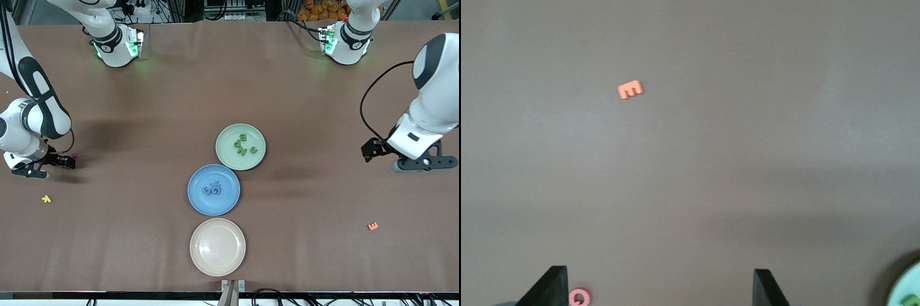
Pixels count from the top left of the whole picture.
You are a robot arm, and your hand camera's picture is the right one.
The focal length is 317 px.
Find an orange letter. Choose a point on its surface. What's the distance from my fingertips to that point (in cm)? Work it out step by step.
Where the fingertips would meet: pixel (661, 284), depth ≈ 16.4 cm
Orange letter: pixel (630, 90), depth ≈ 47.2 cm
Ahead = object depth - fingertip depth = 47.2 - 16.4 = 30.8 cm
Right of the fingertips ≈ -6.5 cm
Down from the fingertips ≈ -17.4 cm
Total distance = sqrt(ahead^2 + right^2 + down^2) = sqrt(30.8^2 + (-6.5)^2 + (-17.4)^2) = 36.0 cm
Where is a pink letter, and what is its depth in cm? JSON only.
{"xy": [579, 299], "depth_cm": 49.6}
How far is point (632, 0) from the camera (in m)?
0.472
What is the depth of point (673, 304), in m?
0.490
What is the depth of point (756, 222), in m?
0.478
